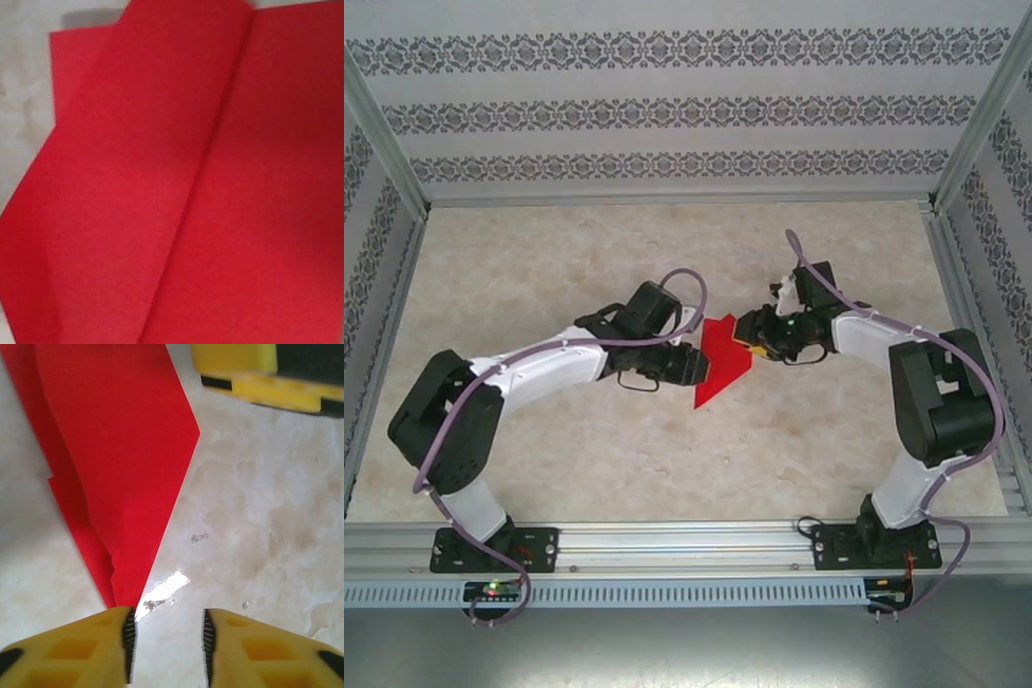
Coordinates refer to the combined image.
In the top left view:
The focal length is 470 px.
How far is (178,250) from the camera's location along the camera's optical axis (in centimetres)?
14.3

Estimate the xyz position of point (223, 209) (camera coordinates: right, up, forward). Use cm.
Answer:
(1.3, -1.0, 13.1)

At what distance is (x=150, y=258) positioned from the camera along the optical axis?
14.6 cm

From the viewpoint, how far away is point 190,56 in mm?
127

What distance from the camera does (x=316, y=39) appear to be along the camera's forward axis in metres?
0.111

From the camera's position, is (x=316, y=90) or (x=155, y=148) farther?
(x=155, y=148)

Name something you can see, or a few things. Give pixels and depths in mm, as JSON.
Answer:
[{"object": "paper plane", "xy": [211, 226], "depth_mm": 134}]

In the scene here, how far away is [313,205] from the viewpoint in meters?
0.116

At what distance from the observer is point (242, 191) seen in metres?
0.127

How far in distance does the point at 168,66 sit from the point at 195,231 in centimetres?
4.7

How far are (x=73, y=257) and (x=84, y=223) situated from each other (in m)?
0.013

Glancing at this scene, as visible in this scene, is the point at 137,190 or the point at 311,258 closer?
the point at 311,258

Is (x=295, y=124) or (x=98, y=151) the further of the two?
(x=98, y=151)

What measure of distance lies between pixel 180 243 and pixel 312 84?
5.7 centimetres

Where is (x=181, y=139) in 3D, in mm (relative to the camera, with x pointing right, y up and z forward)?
(2, 9, 133)

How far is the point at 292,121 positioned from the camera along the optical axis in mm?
116

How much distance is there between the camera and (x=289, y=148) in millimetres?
118

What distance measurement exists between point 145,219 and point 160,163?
0.061 feet
